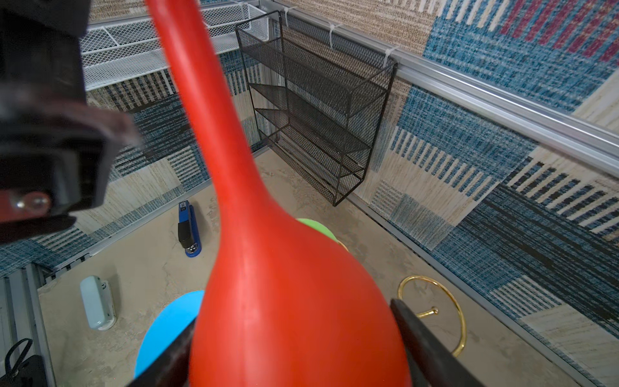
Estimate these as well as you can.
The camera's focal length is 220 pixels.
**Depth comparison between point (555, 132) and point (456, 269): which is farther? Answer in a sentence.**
The more distant is point (456, 269).

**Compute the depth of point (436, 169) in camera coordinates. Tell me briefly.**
46.9 cm or so.

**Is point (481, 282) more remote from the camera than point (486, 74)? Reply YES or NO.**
YES

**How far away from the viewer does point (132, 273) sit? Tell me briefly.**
Close to 52.2 cm.

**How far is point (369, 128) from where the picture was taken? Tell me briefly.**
Looks like 50.8 cm.

